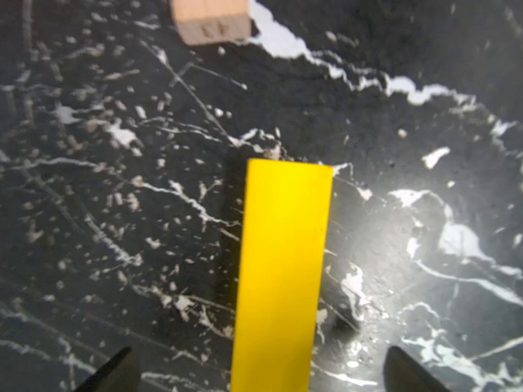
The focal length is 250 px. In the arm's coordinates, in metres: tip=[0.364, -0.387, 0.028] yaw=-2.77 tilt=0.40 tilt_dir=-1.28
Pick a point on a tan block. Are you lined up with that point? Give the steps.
Tan block: at (212, 23)
Spot straight below the gripper: (263, 360)
Error right in the image ≈ -0.018 m
Error up in the image ≈ 0.112 m
Image right, in the arm's axes = (cos(yaw), sin(yaw)) = (cos(-2.77), sin(-2.77)) = (-0.932, -0.363)
Image up, in the arm's axes = (-sin(yaw), cos(yaw)) = (0.363, -0.932)
Move = error right · image right + error up · image up = -0.018 · (-0.932, -0.363) + 0.112 · (0.363, -0.932) = (0.057, -0.098) m
New position = tip + move = (0.364, -0.387) + (0.057, -0.098) = (0.421, -0.485) m
Distance to move = √(0.057² + (-0.098)²) = 0.113 m
Lined up (within 0.02 m)? 0.113 ≥ 0.02, so no
